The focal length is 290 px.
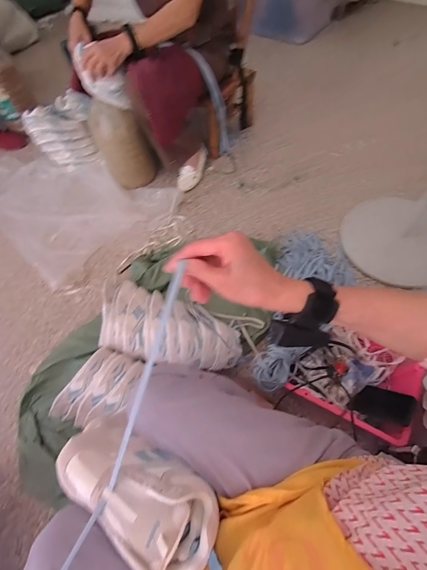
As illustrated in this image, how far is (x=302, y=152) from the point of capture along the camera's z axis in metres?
1.42

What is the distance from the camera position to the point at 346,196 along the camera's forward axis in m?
1.33

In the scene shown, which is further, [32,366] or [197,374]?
[32,366]

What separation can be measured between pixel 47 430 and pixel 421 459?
3.120 feet

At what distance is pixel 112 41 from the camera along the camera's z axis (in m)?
0.85

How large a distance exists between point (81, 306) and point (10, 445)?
46.0 centimetres

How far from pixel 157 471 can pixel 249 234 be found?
37.75 inches

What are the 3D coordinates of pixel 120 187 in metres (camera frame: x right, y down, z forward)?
(-0.410, -0.428, 1.272)

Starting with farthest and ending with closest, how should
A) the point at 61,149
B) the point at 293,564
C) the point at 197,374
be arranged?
1. the point at 61,149
2. the point at 197,374
3. the point at 293,564

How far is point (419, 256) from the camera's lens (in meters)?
1.07

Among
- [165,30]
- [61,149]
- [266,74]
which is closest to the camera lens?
[165,30]

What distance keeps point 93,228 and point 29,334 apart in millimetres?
480

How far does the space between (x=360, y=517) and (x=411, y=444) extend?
1.773 ft

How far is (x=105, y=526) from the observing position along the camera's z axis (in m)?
0.36

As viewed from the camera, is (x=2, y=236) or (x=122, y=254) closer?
(x=122, y=254)

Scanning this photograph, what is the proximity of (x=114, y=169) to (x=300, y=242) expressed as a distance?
0.83 metres

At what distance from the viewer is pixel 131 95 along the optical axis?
975 mm

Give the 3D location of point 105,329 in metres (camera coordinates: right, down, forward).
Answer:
(-0.319, 0.132, 0.856)

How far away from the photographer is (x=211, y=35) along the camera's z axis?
1.06m

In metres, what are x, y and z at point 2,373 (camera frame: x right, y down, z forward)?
(-0.699, 0.294, 0.957)

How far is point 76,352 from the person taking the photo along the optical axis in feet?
3.03

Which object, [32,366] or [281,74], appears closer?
[32,366]

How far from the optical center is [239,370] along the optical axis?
2.998 feet
